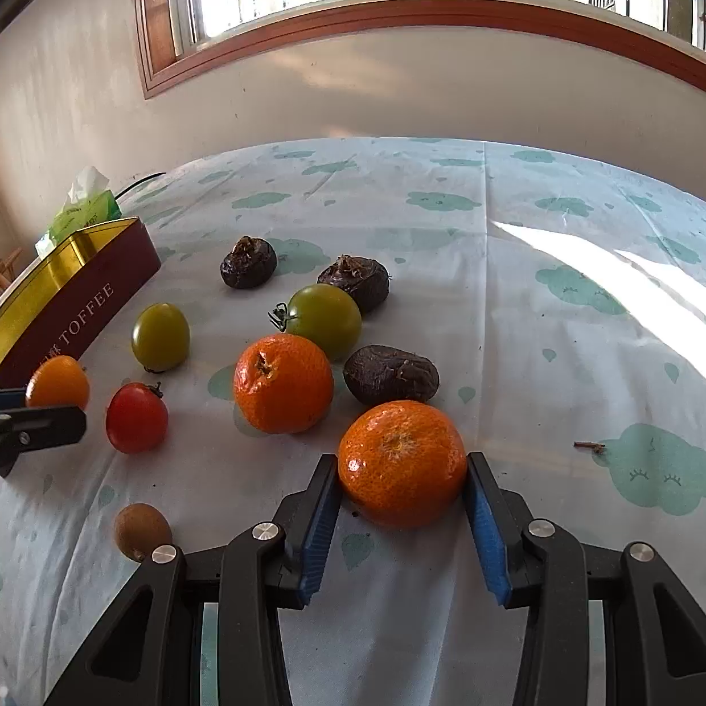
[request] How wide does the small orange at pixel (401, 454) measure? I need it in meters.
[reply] The small orange at pixel (401, 454): about 0.039 meters.
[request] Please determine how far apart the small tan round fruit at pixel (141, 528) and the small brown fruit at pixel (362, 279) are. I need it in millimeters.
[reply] That's roughly 150 millimeters.
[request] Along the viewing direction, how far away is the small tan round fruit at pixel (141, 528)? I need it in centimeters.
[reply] About 9.3 centimeters.
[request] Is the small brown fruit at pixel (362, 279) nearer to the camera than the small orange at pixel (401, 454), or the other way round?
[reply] The small orange.
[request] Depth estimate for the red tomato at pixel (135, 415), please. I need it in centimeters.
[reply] Somewhere near 12.0 centimeters.
